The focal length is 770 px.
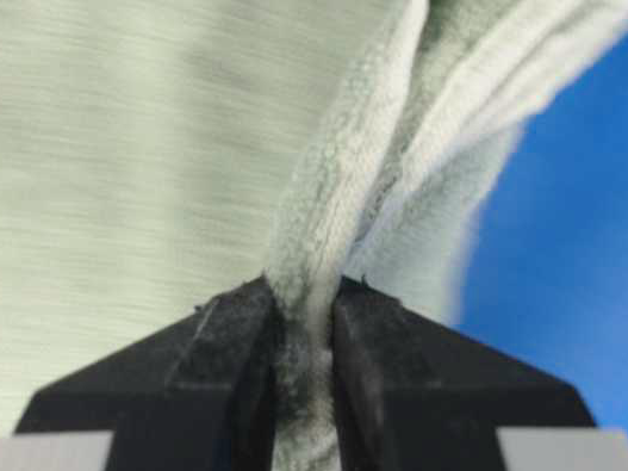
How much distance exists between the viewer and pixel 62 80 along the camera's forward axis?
0.204 metres

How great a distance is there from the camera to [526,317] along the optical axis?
0.202 m

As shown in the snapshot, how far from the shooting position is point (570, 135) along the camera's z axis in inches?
7.82

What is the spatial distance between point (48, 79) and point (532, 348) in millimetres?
145

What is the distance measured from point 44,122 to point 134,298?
5.2cm

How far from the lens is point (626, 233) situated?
0.654 feet

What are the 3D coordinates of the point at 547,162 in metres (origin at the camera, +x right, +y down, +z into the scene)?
(0.060, -0.019, 0.200)

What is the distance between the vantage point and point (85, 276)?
0.206 m

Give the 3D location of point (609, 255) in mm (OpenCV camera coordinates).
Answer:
(76, 5, 200)

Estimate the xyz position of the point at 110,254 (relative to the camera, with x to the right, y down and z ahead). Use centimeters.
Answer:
(-5.4, 0.5, 20.5)

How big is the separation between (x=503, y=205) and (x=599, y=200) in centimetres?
2.4

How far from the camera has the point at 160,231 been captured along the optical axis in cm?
20.4

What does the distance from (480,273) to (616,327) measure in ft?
0.123

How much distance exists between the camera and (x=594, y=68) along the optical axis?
0.651ft

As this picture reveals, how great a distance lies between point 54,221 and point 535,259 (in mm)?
127

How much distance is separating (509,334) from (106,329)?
0.107 m

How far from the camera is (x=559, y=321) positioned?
0.202 meters

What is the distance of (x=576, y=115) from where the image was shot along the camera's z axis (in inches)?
7.80
